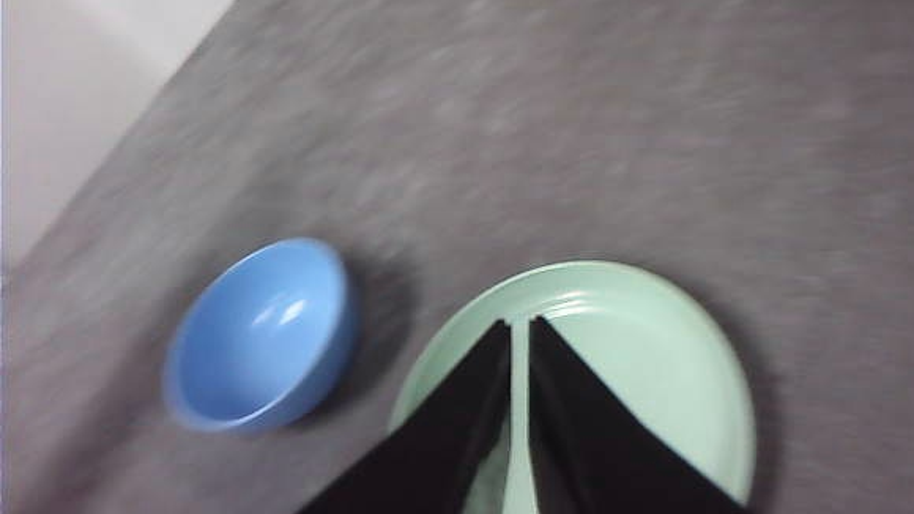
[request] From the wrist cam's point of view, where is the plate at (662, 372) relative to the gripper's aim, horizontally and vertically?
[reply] right: 8.0 centimetres and down: 17.5 centimetres
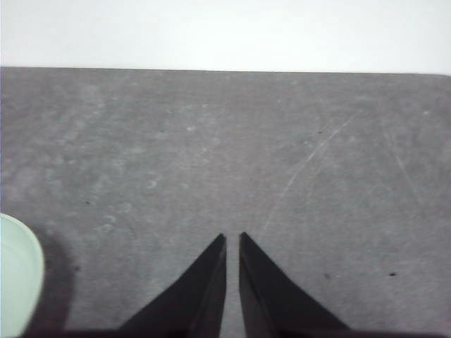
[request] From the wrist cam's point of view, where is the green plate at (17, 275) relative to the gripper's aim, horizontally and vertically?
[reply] left: 16.3 centimetres and down: 9.2 centimetres
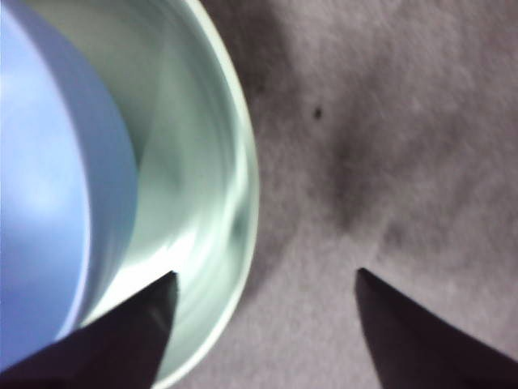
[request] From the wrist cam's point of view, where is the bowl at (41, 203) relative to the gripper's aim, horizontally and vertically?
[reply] left: 10.3 centimetres and up: 0.7 centimetres
